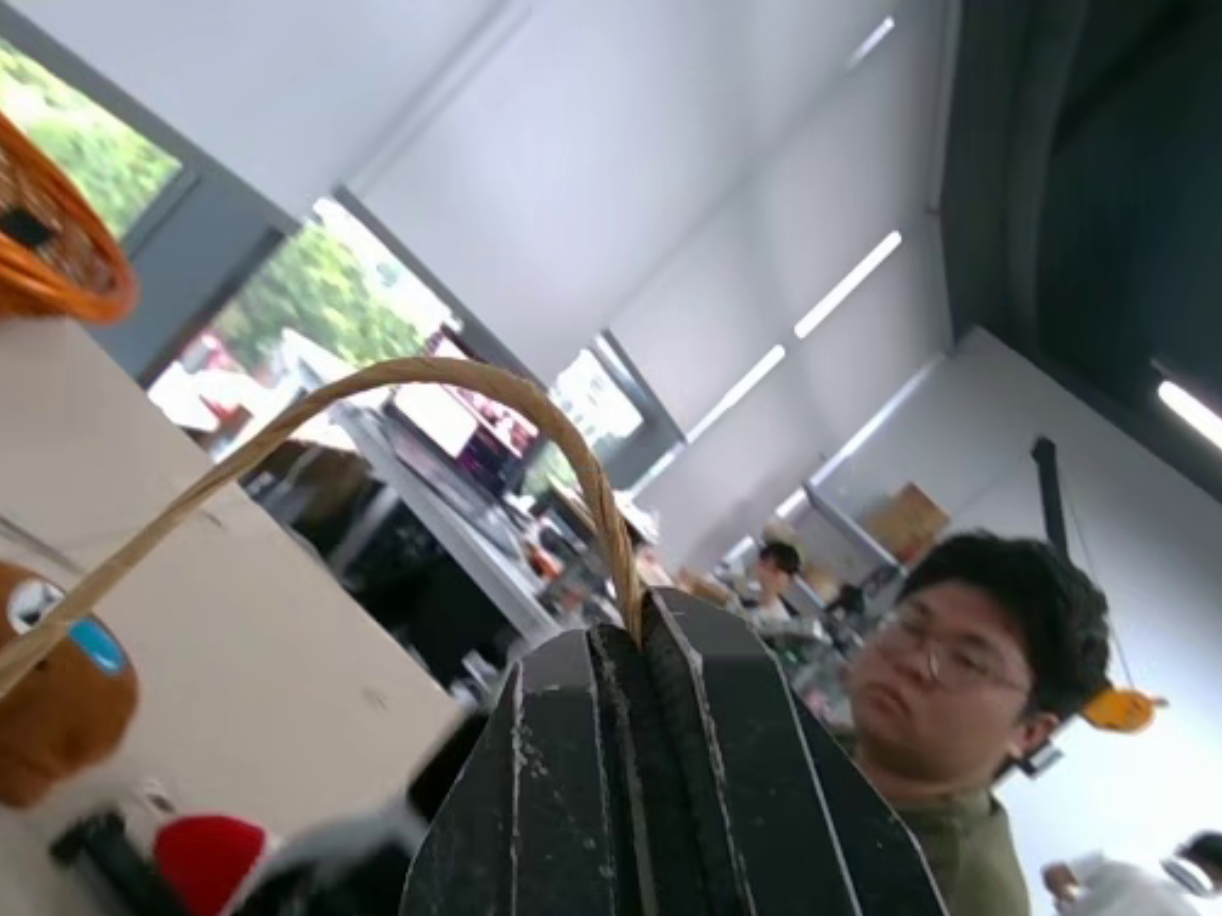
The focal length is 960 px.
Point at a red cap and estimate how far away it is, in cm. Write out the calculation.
Position in the image: (217, 863)
Endpoints: (175, 896), (228, 817)
Apparent span = √((228 - 175)² + (896 - 817)²) = 95 px
Actual span ≈ 3.0 cm
Depth = focal length · actual span / apparent span = 960 · 3.0 / 95 = 30.3 cm
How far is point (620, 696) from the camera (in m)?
0.079
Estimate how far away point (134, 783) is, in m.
0.363
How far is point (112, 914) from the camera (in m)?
0.308
